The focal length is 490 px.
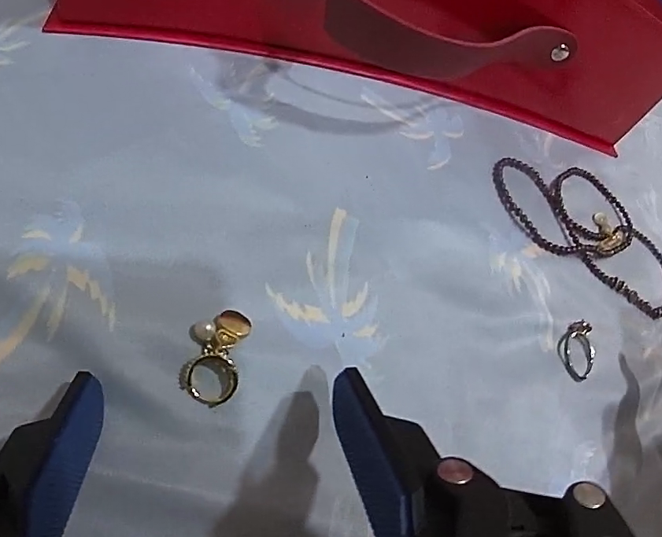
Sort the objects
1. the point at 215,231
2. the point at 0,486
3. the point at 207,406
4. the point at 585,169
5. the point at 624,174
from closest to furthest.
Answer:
the point at 0,486
the point at 207,406
the point at 215,231
the point at 585,169
the point at 624,174

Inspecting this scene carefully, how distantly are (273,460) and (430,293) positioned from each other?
0.077 m

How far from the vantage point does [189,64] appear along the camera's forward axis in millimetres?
174

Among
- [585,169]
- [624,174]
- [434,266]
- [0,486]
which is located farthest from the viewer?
[624,174]

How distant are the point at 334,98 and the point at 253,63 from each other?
3.6 cm

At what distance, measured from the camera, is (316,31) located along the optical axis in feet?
0.609

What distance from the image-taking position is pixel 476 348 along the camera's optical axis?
0.164 meters

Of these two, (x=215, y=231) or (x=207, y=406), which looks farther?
(x=215, y=231)

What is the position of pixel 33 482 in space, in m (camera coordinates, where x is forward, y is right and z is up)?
(0.065, -0.048, -0.038)

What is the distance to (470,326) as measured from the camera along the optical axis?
16.7cm

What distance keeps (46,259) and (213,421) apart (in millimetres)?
67

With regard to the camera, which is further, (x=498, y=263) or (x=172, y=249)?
(x=498, y=263)

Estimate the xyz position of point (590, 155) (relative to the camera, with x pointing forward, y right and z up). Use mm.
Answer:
(256, 159, 64)

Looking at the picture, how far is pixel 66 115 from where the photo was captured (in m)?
0.144

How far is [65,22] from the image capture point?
0.530 ft

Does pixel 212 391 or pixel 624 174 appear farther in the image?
pixel 624 174

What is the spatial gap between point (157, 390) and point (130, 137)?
8.6 cm

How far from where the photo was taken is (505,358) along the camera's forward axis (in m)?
0.167

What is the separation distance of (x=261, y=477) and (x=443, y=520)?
6.2 centimetres

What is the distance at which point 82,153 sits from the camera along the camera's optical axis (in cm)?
14.0

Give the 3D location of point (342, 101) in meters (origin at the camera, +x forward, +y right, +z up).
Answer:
(0.193, 0.007, 0.068)

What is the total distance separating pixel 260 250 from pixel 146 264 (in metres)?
0.036

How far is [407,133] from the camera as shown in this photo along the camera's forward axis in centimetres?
19.9
